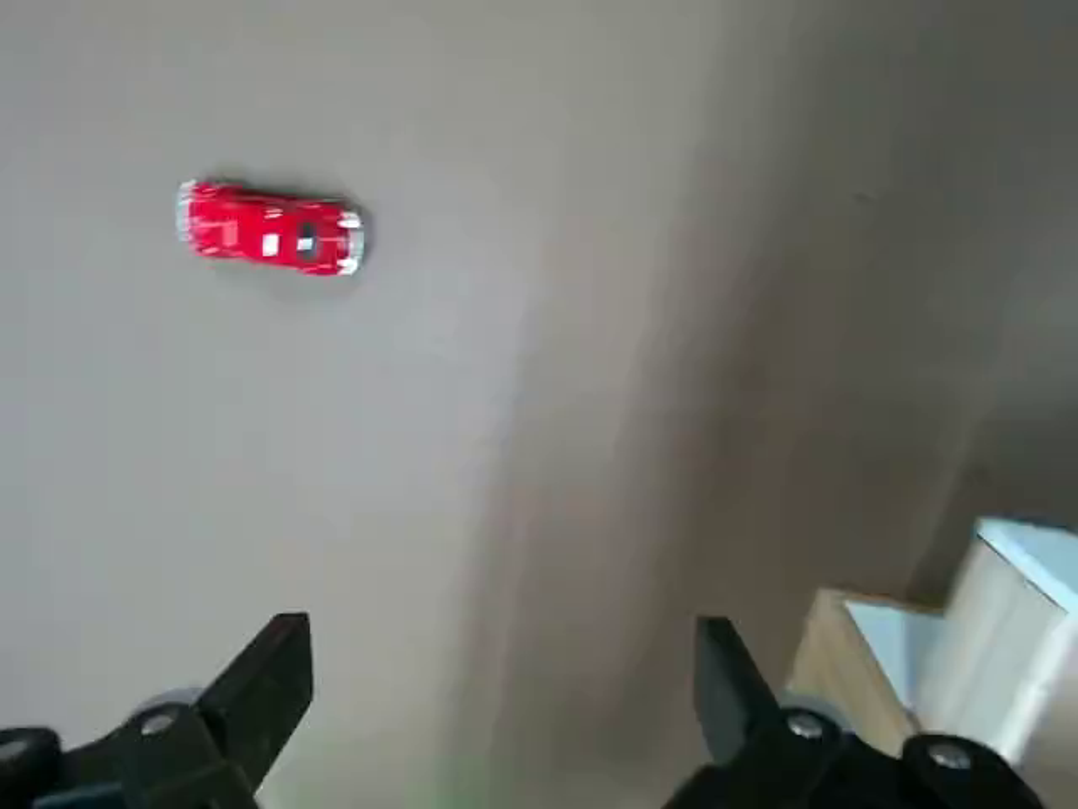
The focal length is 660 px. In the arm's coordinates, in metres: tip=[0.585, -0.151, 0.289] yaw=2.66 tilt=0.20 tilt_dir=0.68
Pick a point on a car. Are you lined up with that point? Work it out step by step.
Car: pixel (270, 228)
Where the gripper would land: (572, 356)
Gap right in the image ≈ -0.180 m
Gap up in the image ≈ 0.084 m
Image right, in the arm's axes = (cos(yaw), sin(yaw)) = (cos(2.66), sin(2.66)) = (-0.886, 0.463)
Image up, in the arm's axes = (-sin(yaw), cos(yaw)) = (-0.463, -0.886)
Move = gap right × image right + gap up × image up = -0.180 × (-0.886, 0.463) + 0.084 × (-0.463, -0.886) = (0.121, -0.158) m
New position = tip + move = (0.585, -0.151) + (0.121, -0.158) = (0.706, -0.309) m
Length of the move = √(0.121² + (-0.158)²) = 0.199 m
Lined up (within 0.02 m)? 0.199 ≥ 0.02, so no
